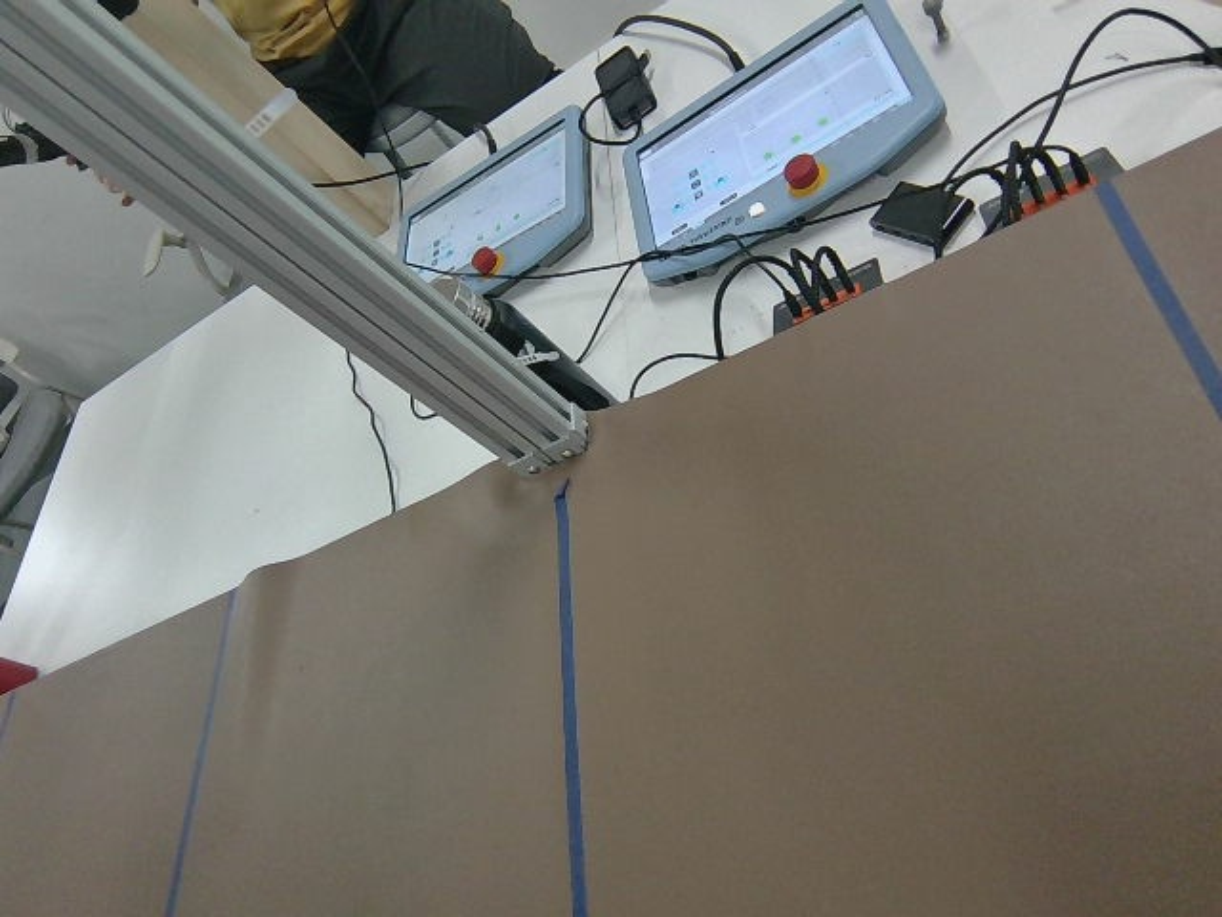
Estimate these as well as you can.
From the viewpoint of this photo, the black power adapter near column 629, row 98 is 102.4 cm away.
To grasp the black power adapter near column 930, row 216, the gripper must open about 6.5 cm.
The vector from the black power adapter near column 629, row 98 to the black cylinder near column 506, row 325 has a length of 48.5 cm.
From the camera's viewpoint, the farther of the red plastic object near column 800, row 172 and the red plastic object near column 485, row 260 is the red plastic object near column 485, row 260.
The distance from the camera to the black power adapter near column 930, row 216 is 70.4 cm.
